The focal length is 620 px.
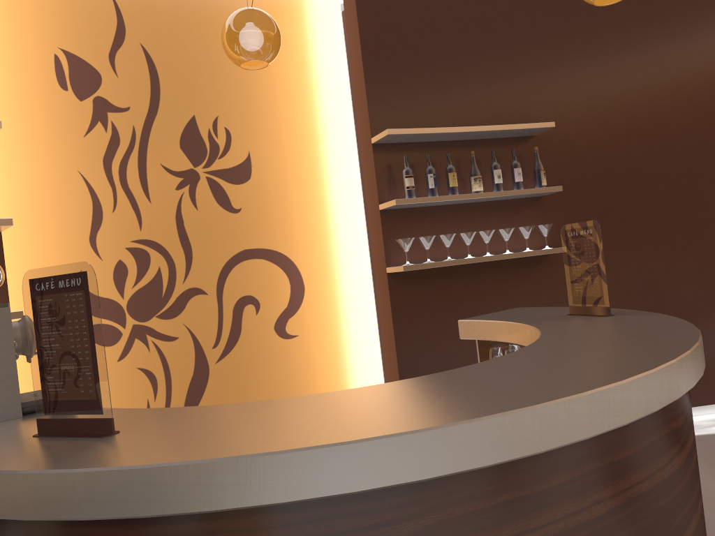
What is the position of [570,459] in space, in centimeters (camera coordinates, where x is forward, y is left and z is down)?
(137, -47, 42)

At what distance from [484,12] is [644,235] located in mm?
2027

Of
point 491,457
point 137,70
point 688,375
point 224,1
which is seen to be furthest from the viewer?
point 224,1

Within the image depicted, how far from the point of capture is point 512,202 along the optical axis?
445cm

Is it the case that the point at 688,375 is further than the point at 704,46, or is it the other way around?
the point at 704,46

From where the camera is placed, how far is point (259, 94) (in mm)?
4555

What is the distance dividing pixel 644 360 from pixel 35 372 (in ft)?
5.09

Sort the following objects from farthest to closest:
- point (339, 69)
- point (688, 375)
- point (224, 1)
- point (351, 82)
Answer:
point (351, 82), point (339, 69), point (224, 1), point (688, 375)

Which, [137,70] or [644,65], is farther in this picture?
[644,65]

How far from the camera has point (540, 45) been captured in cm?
454

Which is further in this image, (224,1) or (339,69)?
(339,69)

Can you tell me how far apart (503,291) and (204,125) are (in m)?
2.40

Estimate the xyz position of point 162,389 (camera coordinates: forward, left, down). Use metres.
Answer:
(4.08, 1.29, 0.80)

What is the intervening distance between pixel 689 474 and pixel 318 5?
4258mm

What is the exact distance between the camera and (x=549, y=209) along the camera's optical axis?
14.8ft

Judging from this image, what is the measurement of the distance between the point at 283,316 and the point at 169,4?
2315mm

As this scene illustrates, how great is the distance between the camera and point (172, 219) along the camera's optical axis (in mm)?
4183

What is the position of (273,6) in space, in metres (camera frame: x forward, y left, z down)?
(4.66, 0.63, -1.97)

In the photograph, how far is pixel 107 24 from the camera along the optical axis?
4050 millimetres

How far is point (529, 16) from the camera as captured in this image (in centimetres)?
453

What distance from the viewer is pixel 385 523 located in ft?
4.02

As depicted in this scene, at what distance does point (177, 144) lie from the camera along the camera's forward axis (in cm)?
423

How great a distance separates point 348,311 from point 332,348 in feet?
1.03
